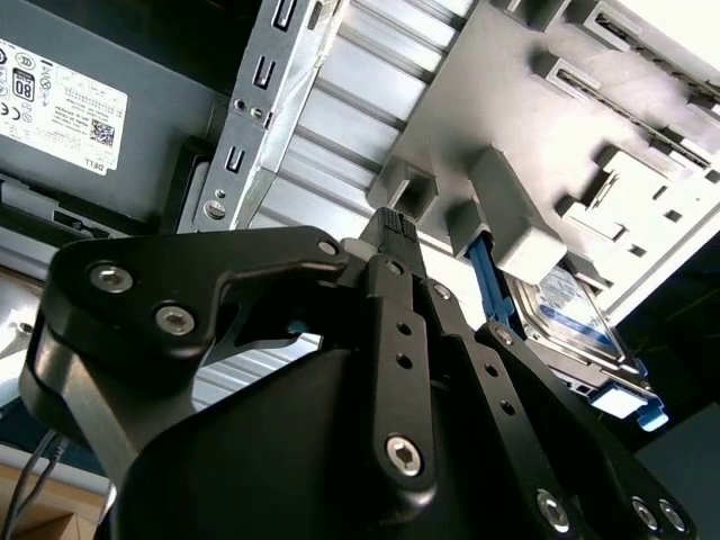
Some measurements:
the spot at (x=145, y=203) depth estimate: 21.4 centimeters
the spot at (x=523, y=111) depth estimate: 32.9 centimeters
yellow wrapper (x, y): yellow wrapper not found
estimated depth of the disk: 30.7 centimeters
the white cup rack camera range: not in frame
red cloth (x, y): can't see any red cloth
